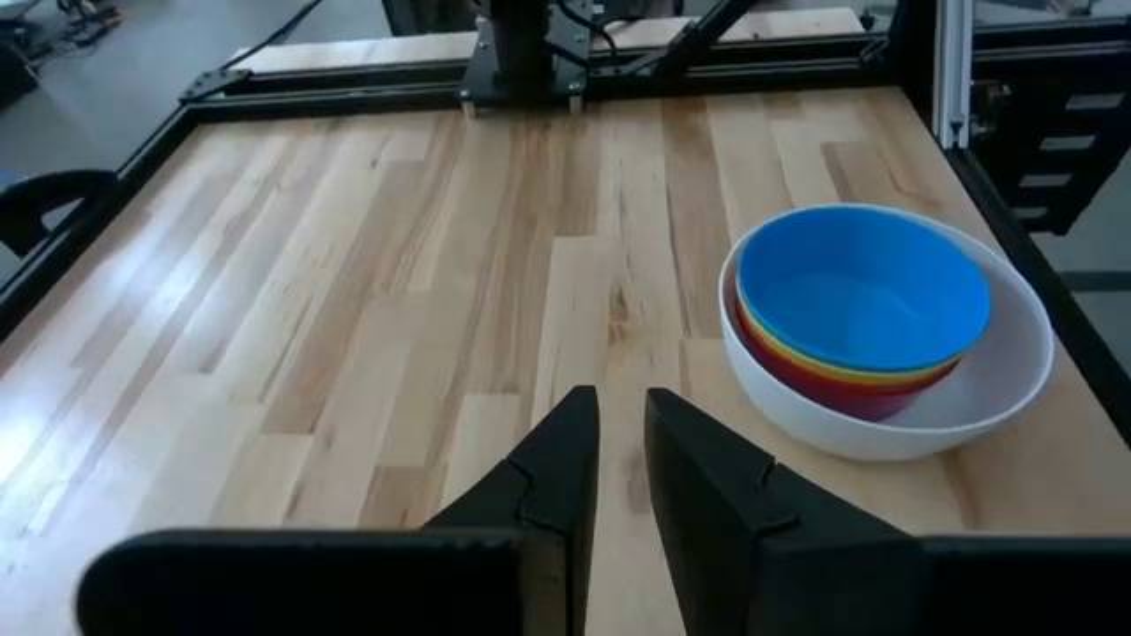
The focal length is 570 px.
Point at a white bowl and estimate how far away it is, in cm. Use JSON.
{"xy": [992, 387], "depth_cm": 28.7}
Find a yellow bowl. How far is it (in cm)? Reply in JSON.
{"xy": [870, 378], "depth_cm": 26.3}
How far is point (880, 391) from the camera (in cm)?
26.9
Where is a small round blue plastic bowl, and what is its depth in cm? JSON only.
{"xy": [861, 288], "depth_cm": 34.5}
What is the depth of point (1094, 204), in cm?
61.2
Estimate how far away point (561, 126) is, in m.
0.564
